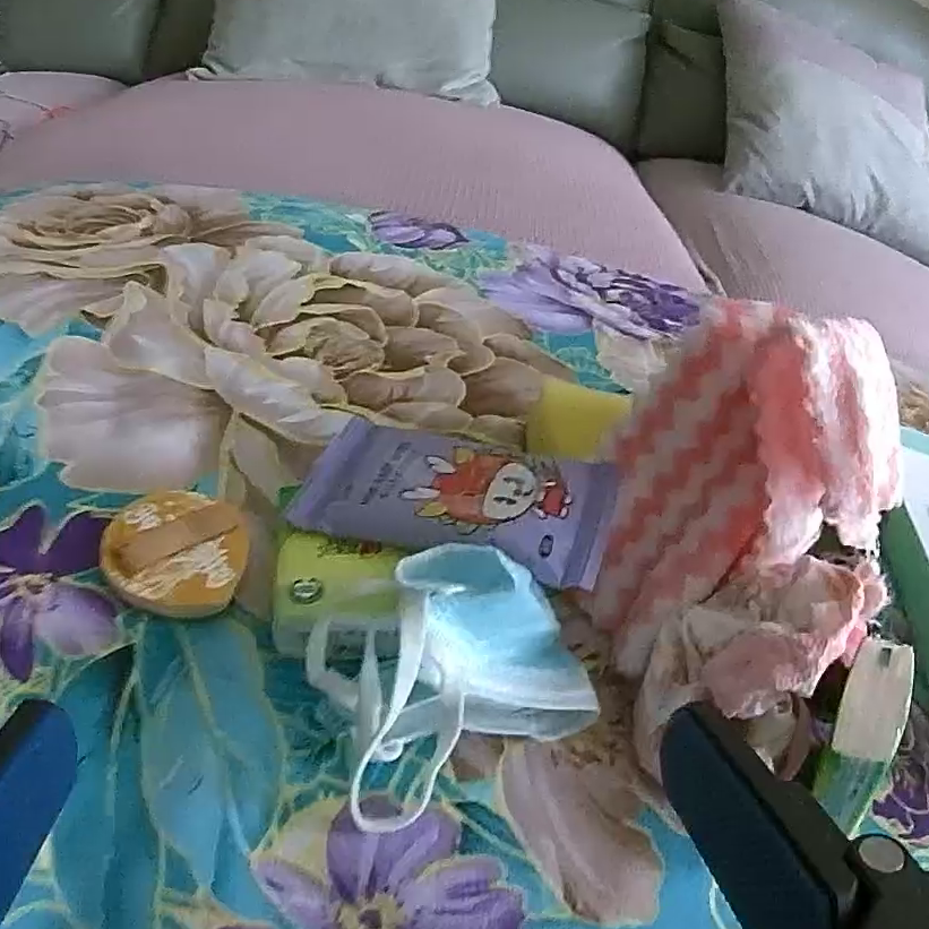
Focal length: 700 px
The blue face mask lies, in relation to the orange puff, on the right side of it in the image.
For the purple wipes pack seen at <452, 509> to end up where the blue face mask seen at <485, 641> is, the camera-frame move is 0.006 m to the right, 0.037 m down and 0.030 m back.
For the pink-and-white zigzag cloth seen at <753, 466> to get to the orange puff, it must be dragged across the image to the left.
